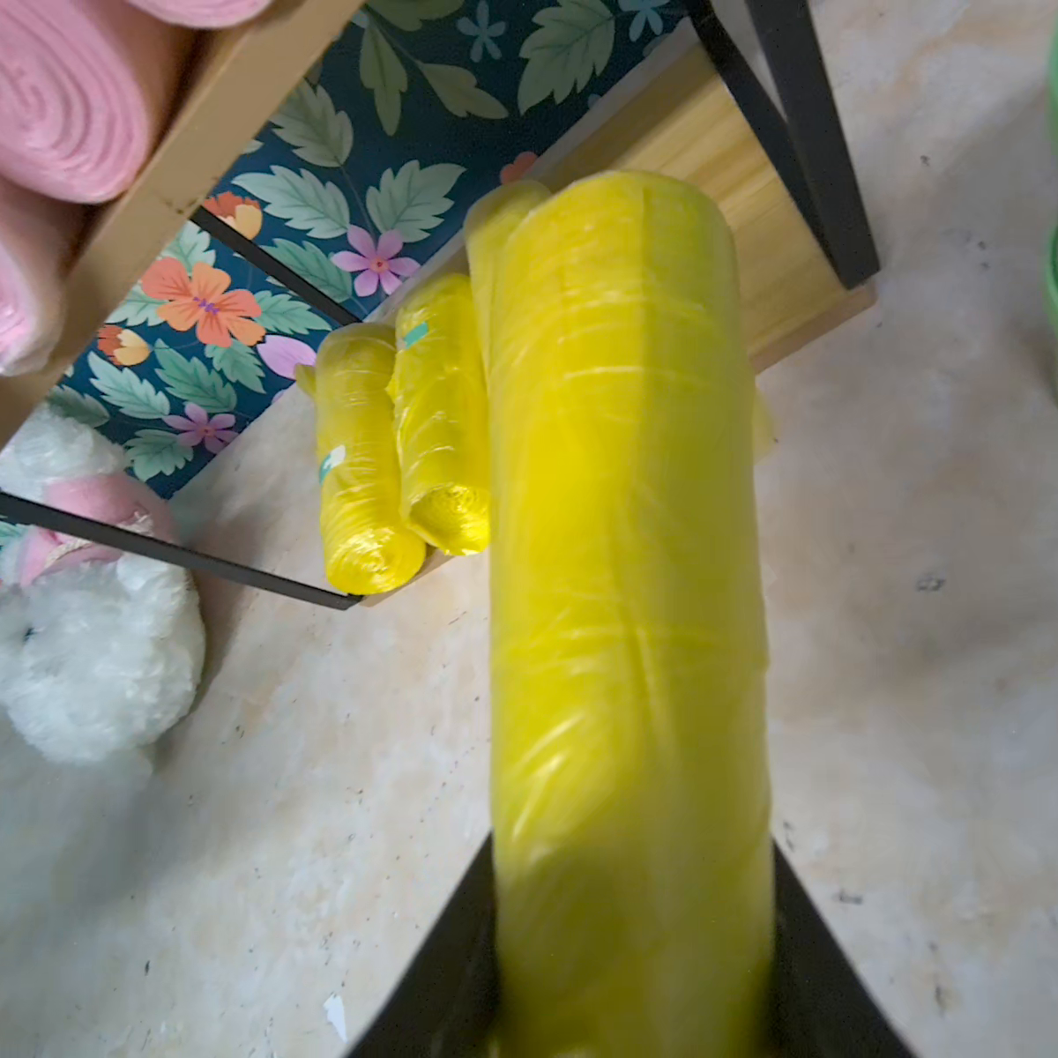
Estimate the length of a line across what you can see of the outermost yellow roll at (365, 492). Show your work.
True size ≈ 14.4 cm
Edges: (342, 329), (380, 592)
Size in the image = √((380 - 342)² + (592 - 329)²) = 266 px
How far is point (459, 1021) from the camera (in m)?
0.067
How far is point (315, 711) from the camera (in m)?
0.329
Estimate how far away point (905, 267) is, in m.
0.215
